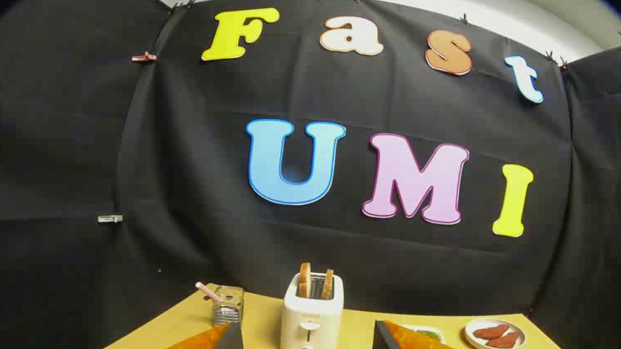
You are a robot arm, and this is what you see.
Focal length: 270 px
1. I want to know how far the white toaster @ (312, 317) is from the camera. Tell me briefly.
The distance between the lens and the white toaster @ (312, 317) is 43 cm.
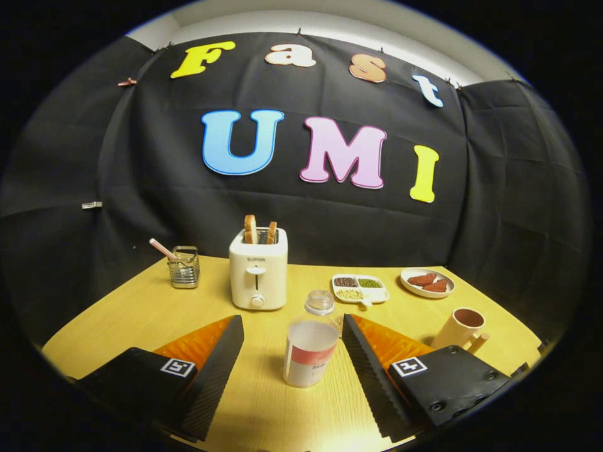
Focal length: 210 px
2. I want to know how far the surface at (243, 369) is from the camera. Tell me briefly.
The distance between the lens and the surface at (243, 369) is 23 cm.
